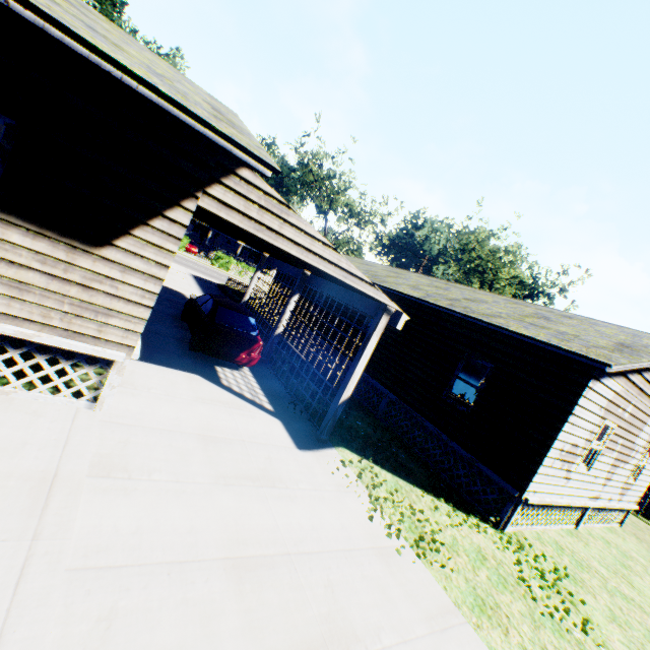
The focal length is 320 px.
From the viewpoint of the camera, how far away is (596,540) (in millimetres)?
10391

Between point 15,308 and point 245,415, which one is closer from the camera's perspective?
point 15,308

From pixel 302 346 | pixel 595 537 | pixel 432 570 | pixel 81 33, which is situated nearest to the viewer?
pixel 81 33

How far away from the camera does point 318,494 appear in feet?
19.4

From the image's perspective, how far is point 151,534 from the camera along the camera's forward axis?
373 cm

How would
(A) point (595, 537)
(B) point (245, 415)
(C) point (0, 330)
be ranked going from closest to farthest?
(C) point (0, 330)
(B) point (245, 415)
(A) point (595, 537)

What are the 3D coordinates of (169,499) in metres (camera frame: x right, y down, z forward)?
(-2.06, 2.31, 4.30)

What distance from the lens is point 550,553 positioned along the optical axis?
8047 mm

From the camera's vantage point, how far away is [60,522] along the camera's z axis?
339 cm

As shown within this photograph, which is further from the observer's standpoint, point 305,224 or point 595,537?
point 595,537

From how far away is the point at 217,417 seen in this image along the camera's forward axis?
6.82 m

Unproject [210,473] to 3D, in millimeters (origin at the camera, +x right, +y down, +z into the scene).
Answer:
(-1802, 2346, 5125)

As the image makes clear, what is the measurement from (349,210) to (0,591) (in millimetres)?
48724

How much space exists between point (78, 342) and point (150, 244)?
1808 mm

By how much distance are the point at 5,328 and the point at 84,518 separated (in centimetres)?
274

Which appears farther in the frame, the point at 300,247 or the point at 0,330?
the point at 300,247

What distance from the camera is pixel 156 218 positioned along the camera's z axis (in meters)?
4.82

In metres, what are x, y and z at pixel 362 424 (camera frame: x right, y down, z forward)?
(1.21, 3.23, 10.62)

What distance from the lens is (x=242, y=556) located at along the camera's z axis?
4.00 meters

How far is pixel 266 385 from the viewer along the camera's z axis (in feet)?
32.6

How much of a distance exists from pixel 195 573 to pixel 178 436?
2509 mm

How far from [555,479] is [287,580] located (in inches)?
303

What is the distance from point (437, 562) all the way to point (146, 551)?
4.70 metres
